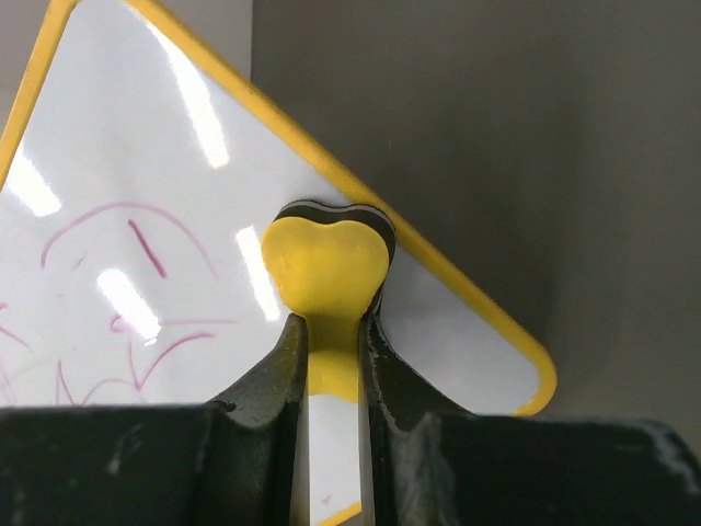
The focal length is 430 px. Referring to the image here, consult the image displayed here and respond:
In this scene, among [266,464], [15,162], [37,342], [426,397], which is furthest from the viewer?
[37,342]

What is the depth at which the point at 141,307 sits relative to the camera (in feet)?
0.573

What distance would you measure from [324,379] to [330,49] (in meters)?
0.209

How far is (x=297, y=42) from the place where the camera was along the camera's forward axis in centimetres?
28.2

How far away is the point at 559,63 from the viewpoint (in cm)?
18.0

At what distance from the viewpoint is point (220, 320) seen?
171 mm

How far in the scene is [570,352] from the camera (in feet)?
0.570

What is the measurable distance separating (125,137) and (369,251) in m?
0.095

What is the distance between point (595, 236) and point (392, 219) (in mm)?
91

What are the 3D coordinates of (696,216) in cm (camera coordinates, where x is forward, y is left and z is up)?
(15.1, -12.3, 1.8)

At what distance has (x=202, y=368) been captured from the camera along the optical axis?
0.599ft

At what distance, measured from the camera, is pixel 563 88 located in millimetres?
179

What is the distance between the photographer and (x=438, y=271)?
0.144 m

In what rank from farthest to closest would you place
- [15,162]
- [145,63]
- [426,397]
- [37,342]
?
[37,342] → [15,162] → [145,63] → [426,397]

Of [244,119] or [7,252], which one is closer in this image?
[244,119]

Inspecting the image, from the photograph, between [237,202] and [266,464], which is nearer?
[266,464]

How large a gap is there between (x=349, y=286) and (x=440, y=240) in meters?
0.097

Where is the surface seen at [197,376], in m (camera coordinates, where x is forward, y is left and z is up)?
(0.185, 0.066, -0.047)

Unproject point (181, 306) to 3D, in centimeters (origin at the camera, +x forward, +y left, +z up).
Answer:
(17.2, 6.8, -1.6)

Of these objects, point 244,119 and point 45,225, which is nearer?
point 244,119

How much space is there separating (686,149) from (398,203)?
0.399 feet

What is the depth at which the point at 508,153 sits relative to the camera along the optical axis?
192mm

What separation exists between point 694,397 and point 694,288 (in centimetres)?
3.8
